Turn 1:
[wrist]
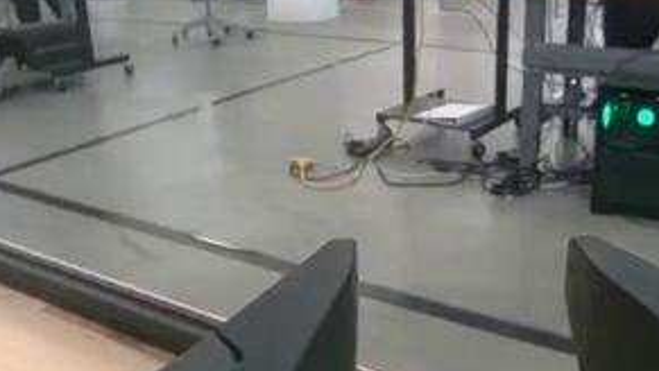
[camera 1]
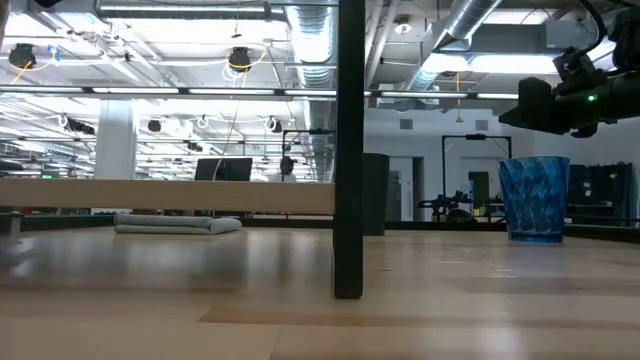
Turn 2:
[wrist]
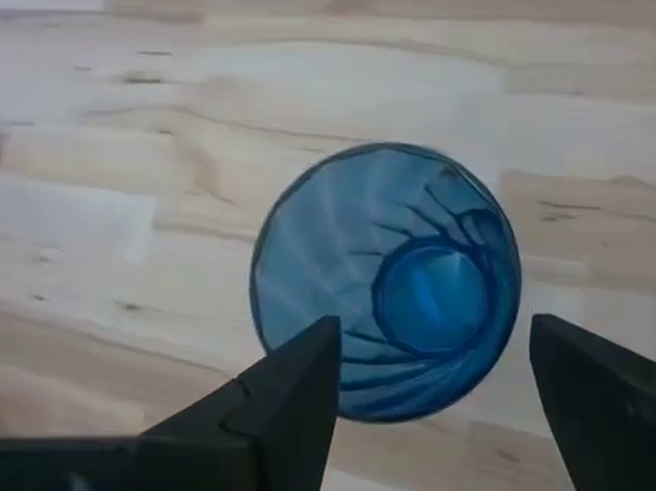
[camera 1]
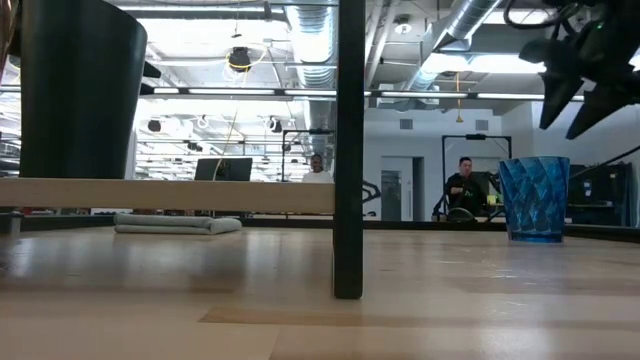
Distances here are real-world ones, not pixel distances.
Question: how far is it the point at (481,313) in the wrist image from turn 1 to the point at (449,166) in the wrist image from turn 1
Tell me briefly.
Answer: 1.19 m or so.

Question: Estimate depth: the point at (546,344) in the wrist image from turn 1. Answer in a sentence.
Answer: The point at (546,344) in the wrist image from turn 1 sits about 1.94 m away.

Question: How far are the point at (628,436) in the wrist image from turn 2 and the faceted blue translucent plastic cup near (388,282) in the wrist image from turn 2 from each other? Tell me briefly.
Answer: ~0.10 m

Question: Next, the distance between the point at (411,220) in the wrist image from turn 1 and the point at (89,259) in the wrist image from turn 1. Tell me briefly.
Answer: Somewhere around 1.12 m.

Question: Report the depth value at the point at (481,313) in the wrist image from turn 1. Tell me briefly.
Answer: Close to 2.09 m.

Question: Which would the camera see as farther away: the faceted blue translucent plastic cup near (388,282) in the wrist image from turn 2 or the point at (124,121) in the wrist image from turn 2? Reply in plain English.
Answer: Probably the point at (124,121) in the wrist image from turn 2.

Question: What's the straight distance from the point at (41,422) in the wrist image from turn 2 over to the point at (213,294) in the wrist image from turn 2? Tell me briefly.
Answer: 0.15 m

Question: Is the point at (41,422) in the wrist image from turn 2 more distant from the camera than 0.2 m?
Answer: Yes

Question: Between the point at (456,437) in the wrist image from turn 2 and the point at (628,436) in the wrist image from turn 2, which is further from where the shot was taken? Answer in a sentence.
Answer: The point at (456,437) in the wrist image from turn 2 is the farther one.

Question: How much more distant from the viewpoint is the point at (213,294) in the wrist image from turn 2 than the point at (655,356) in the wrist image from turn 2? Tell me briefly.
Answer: By about 0.10 m.

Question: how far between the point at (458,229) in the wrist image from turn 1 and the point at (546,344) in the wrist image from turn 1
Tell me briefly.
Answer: Close to 0.74 m.

